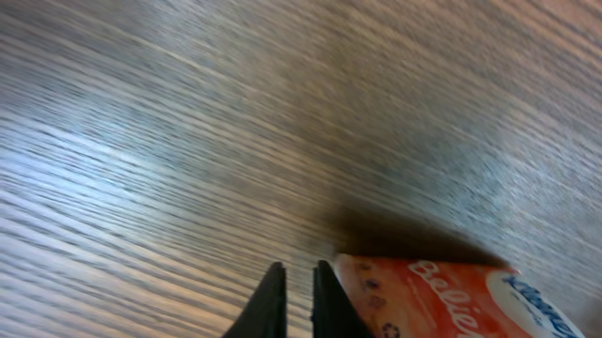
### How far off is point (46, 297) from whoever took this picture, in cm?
~11.6 cm

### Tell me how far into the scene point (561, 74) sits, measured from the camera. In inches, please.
~3.7 in

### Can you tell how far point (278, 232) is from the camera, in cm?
~11.0 cm

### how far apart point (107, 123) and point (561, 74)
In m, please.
~0.142 m

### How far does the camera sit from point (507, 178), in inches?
~4.2 in

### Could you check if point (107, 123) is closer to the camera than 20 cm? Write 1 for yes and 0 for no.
1

